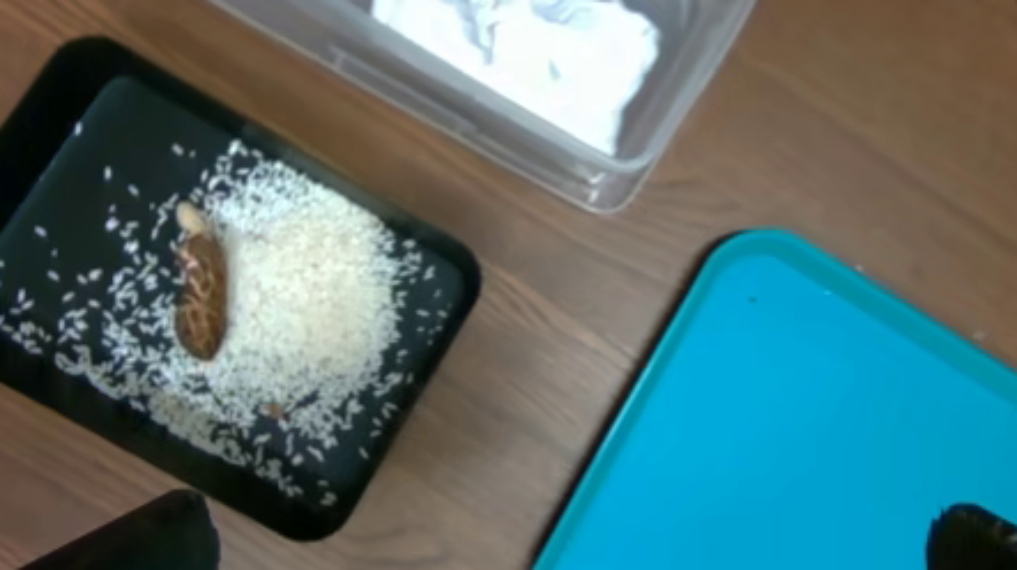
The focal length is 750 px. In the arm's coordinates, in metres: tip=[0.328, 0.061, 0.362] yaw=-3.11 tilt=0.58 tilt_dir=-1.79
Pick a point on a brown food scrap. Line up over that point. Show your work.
Brown food scrap: pixel (201, 253)
Going straight down, the gripper lands at: (475, 385)
Error right in the picture ~ -0.155 m
Error up in the picture ~ 0.074 m
Picture right, in the arm's axes = (cos(yaw), sin(yaw)) = (cos(-3.11), sin(-3.11)) = (-1.000, -0.032)
Picture up, in the arm's axes = (-sin(yaw), cos(yaw)) = (0.032, -1.000)
Move = error right * picture right + error up * picture up = -0.155 * (-1.000, -0.032) + 0.074 * (0.032, -1.000) = (0.157, -0.069) m
Target = tip + move = (0.328, 0.061) + (0.157, -0.069) = (0.485, -0.008) m
Length of the move = sqrt(0.157**2 + (-0.069)**2) = 0.171 m
Lined up already (within 0.02 m)? 0.171 >= 0.02, so no
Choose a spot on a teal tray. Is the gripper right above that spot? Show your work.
Teal tray: pixel (820, 419)
Going straight down, the gripper lands at: (475, 385)
Error right in the picture ~ 0.221 m
Error up in the picture ~ -0.022 m
Picture right, in the arm's axes = (cos(yaw), sin(yaw)) = (cos(-3.11), sin(-3.11)) = (-1.000, -0.032)
Picture up, in the arm's axes = (-sin(yaw), cos(yaw)) = (0.032, -1.000)
Move = error right * picture right + error up * picture up = 0.221 * (-1.000, -0.032) + (-0.022) * (0.032, -1.000) = (-0.222, 0.015) m
Target = tip + move = (0.328, 0.061) + (-0.222, 0.015) = (0.106, 0.076) m
Length of the move = sqrt((-0.222)**2 + 0.015**2) = 0.223 m
Lined up (within 0.02 m)? 0.223 >= 0.02, so no
